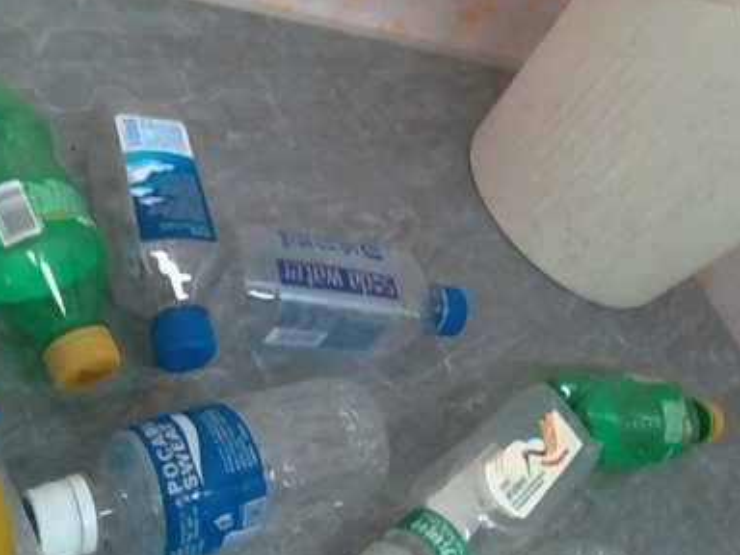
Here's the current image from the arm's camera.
Tell me: right or left, which way does the green bottle at pixel column 24, row 226 have to move to be centred across the width of the photo?
1: left
2: right
2
The blue label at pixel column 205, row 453 stays where it is. Does the green bottle at pixel column 24, row 226 need to be moved left or right to reach it?
1: right
2: left
1
On which side of the gripper's jaws does the Pocari bottle at pixel column 145, row 178 appear in the photo, left or right?
1: left
2: right
1
In the picture, does the path from the blue label to the Pocari bottle at pixel column 145, row 178 go down or up?
1: down
2: up
2
Tell me if the blue label is up or down from the green bottle at pixel column 24, row 226 in this photo.
1: up
2: down
2
Would the gripper's fingertips be past the green bottle at pixel column 24, row 226 after a 40 cm push forward?
1: Yes
2: No
1
